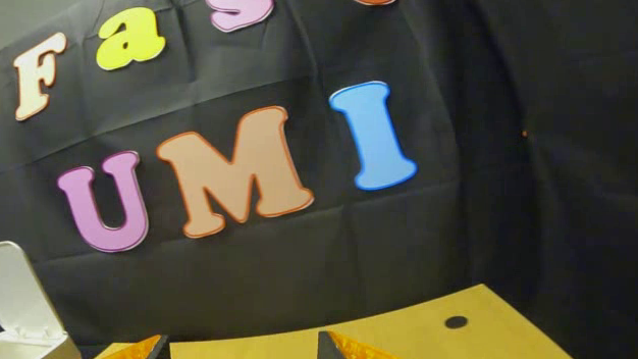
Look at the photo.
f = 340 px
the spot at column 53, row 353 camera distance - 289 millimeters.
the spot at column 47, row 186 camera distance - 788 millimeters.
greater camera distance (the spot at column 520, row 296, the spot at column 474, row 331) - The spot at column 520, row 296.
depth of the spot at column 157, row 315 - 806 millimeters.
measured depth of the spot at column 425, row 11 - 912 millimeters.
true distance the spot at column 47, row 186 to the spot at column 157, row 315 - 581 millimeters.
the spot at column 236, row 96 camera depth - 848 millimeters.
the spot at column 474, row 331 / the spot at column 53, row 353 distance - 797 millimeters.
